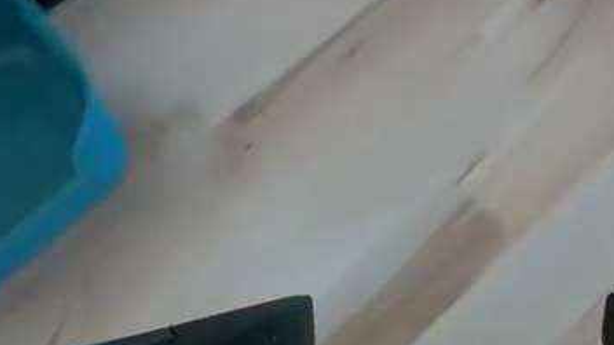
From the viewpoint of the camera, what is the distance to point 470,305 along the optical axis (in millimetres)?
238

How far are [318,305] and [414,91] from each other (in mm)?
110

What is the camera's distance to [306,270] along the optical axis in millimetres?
250

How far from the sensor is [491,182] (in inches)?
9.98

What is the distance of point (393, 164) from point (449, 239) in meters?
0.04

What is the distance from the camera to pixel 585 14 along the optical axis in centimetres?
27.4

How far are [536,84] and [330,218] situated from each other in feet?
0.39

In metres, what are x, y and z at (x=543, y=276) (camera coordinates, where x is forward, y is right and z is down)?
(0.239, 0.106, 0.046)

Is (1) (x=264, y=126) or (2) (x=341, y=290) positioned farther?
(1) (x=264, y=126)

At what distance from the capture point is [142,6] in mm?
293

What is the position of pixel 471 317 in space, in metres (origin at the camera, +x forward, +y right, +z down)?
(0.237, 0.072, 0.064)

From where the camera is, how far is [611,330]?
0.09 meters

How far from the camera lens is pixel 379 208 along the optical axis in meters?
0.26

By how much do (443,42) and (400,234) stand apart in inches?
3.86

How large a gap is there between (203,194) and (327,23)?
0.331ft

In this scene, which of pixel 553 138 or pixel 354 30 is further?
pixel 354 30

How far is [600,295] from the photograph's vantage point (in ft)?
0.77

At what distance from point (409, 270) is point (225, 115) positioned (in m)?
0.11

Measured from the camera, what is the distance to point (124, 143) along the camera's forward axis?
0.893 feet

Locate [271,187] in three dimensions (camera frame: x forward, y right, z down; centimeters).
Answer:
(26.2, -1.5, 0.7)

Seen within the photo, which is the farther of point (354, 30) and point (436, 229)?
point (354, 30)
